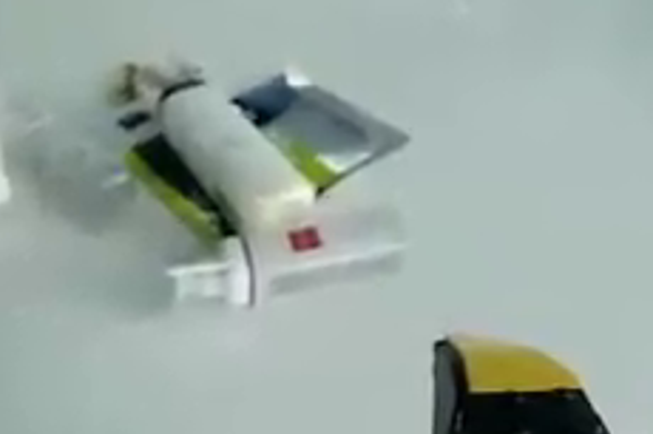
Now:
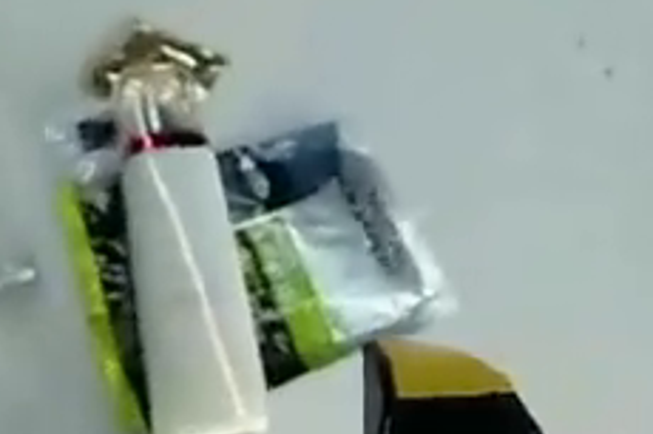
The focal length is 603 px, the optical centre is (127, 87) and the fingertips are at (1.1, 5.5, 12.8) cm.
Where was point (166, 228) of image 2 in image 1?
[198, 114]
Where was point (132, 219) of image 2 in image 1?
[173, 129]
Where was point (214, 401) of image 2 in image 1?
[274, 181]
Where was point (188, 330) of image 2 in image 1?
[240, 155]
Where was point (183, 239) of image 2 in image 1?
[214, 117]
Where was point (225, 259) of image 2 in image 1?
[248, 129]
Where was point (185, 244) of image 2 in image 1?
[217, 119]
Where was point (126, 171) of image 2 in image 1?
[160, 117]
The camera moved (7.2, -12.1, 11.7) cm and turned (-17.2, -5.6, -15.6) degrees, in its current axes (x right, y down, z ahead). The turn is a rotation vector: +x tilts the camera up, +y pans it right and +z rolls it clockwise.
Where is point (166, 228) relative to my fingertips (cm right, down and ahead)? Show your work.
Match in image 1: (198, 114)
Lens distortion: small
Without the rotation = (198, 114) rotated by (17.2, 5.6, 15.6) degrees = (276, -42)
Parallax in y = -42 - 228 = -270 px
Pixels from centre = -42 - 87 = -129 px
Depth = (focal length × move down - pixels from centre × move ahead) / parallax = (603 × (-12.1) - (-129) × 11.7) / (-270) = (-7296.3 - (-1509.3)) / (-270) = -5787 / (-270) = 21.4 cm
Right of the camera = (x - centre x) × depth / focal length = (166 - 127) × 21.4 / 603 = 1.4 cm
Down from the camera = (y - centre y) × depth / focal length = (228 - 87) × 21.4 / 603 = 5.0 cm
From the fingertips = (right, down, depth) - fingertips = (1.4, 5.0, 21.4) - (1.1, 5.5, 12.8) = (0.3, -0.5, 8.6) cm
Is that point where the fingertips would close? no
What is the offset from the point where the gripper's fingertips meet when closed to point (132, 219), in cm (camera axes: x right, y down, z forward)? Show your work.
Match in image 1: (173, 129)
Lens distortion: small
Without the rotation = (173, 129) rotated by (17.2, 5.6, 15.6) degrees = (246, -33)
Parallax in y = -33 - 219 = -252 px
Pixels from centre = -33 - 87 = -120 px
Depth = (focal length × move down - pixels from centre × move ahead) / parallax = (603 × (-12.1) - (-120) × 11.7) / (-252) = (-7296.3 - (-1404)) / (-252) = -5892.3 / (-252) = 23.4 cm
Right of the camera = (x - centre x) × depth / focal length = (132 - 127) × 23.4 / 603 = 0.2 cm
Down from the camera = (y - centre y) × depth / focal length = (219 - 87) × 23.4 / 603 = 5.1 cm
From the fingertips = (right, down, depth) - fingertips = (0.2, 5.1, 23.4) - (1.1, 5.5, 12.8) = (-0.9, -0.4, 10.6) cm
Is that point where the fingertips would close? no
